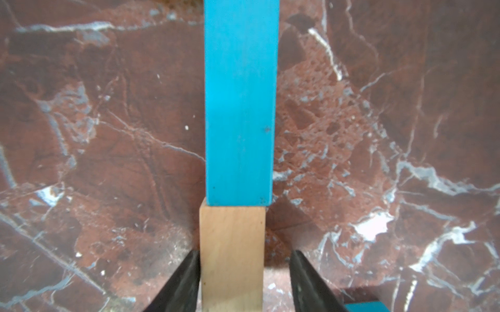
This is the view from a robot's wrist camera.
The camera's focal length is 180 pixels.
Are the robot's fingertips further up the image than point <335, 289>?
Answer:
Yes.
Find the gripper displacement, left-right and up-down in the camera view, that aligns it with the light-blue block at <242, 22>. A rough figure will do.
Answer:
0 centimetres to the left and 10 centimetres up in the gripper frame.
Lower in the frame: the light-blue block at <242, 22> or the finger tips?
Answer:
In the frame, the finger tips appear lower than the light-blue block at <242, 22>.
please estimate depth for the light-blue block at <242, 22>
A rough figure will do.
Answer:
The camera is 7 centimetres from the light-blue block at <242, 22>.
